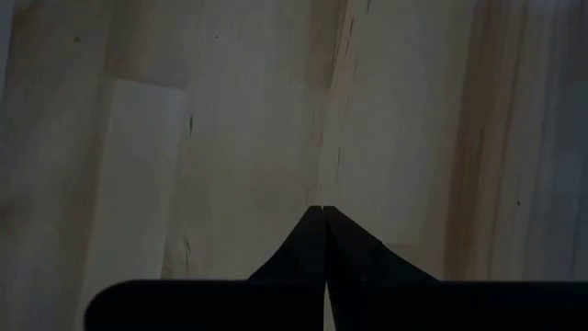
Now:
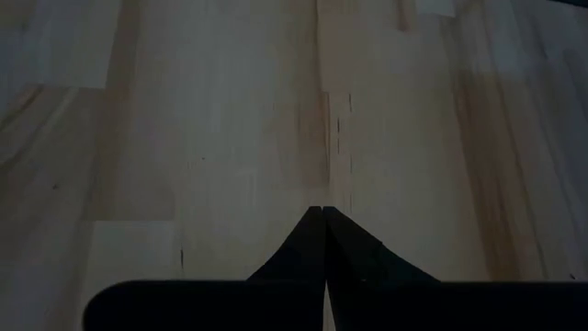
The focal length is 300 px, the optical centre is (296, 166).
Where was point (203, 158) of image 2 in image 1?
[217, 37]
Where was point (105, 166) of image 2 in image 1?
[124, 28]
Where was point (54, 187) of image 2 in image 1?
[77, 39]
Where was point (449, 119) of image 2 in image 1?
[462, 42]
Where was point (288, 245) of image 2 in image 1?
on the gripper
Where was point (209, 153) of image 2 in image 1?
[224, 32]
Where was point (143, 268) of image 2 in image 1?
[157, 128]
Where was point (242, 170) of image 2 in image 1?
[252, 55]
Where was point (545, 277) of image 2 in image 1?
[496, 200]
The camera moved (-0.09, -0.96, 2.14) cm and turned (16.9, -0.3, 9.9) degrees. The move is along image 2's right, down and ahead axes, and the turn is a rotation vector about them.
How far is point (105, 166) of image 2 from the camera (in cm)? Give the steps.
Match in image 1: (124, 28)
Lens distortion: small
With the camera's turn undone = (124, 28) rotated by (-16.9, 0.3, -9.9) degrees = (126, 153)
Parallax in x = 126 - 105 = 21 px
Pixels from centre = 126 - 296 = -170 px
Depth = (focal length * move right - pixels from centre * move ahead) / parallax = (300 * (-0.09) - (-170) * 2.14) / 21 = (-27 - (-363.8)) / 21 = 336.8 / 21 = 16.0 cm
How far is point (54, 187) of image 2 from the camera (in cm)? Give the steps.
Match in image 1: (77, 39)
Lens distortion: small
With the camera's turn undone = (77, 39) rotated by (-16.9, 0.3, -9.9) degrees = (82, 170)
Parallax in x = 82 - 54 = 28 px
Pixels from centre = 82 - 296 = -214 px
Depth = (focal length * move right - pixels from centre * move ahead) / parallax = (300 * (-0.09) - (-214) * 2.14) / 28 = (-27 - (-457.96)) / 28 = 430.96 / 28 = 15.4 cm
